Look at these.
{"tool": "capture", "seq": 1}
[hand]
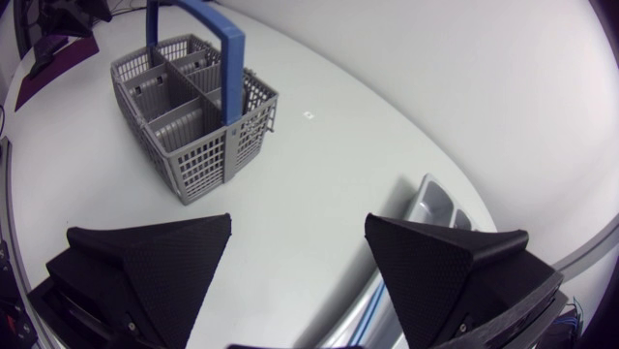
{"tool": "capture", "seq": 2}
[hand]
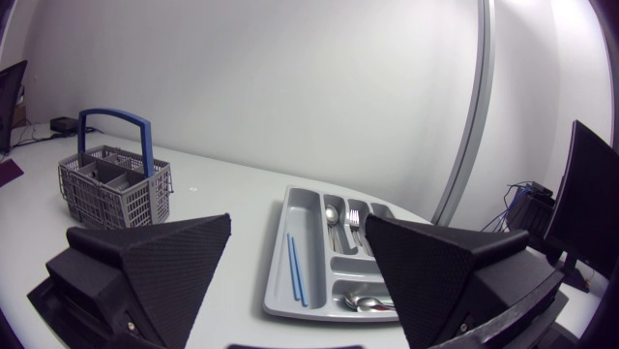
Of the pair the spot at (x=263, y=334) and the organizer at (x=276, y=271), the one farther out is the organizer at (x=276, y=271).
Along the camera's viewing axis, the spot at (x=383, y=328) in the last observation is 24.3 cm out.
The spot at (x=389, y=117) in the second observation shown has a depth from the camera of 76.3 cm.
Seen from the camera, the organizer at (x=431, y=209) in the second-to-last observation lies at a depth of 36.7 cm.
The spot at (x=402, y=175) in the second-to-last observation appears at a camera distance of 41.1 cm.
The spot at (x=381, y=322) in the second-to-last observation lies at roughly 23.2 cm from the camera.
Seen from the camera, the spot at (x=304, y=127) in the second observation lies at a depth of 77.4 cm.
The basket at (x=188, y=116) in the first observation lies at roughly 23.7 cm from the camera.
